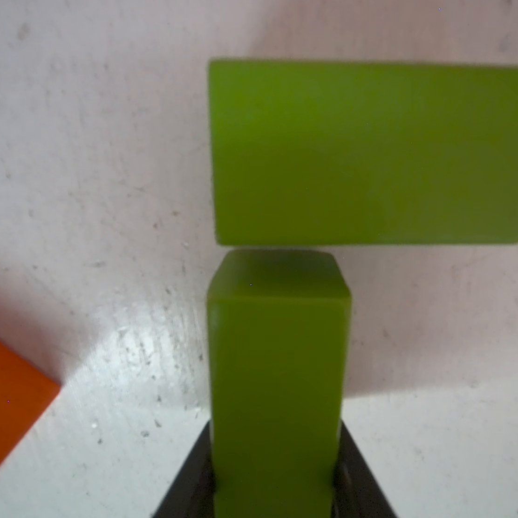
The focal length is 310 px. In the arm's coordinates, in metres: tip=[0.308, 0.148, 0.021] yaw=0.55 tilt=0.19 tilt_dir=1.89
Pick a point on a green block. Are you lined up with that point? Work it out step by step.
Green block: pixel (276, 388)
Going straight down, the gripper lands at: (281, 434)
Offset right in the image ~ -0.002 m
Offset up in the image ~ 0.029 m
Image right, in the arm's axes = (cos(yaw), sin(yaw)) = (cos(0.55), sin(0.55)) = (0.853, 0.523)
Image up, in the arm's axes = (-sin(yaw), cos(yaw)) = (-0.523, 0.853)
Move = offset right * image right + offset up * image up = -0.002 * (0.853, 0.523) + 0.029 * (-0.523, 0.853) = (-0.017, 0.024) m
Target = tip + move = (0.308, 0.148) + (-0.017, 0.024) = (0.291, 0.172) m
Distance to move = sqrt((-0.017)**2 + 0.024**2) = 0.029 m
Lined up (within 0.02 m)? 0.029 >= 0.02, so no
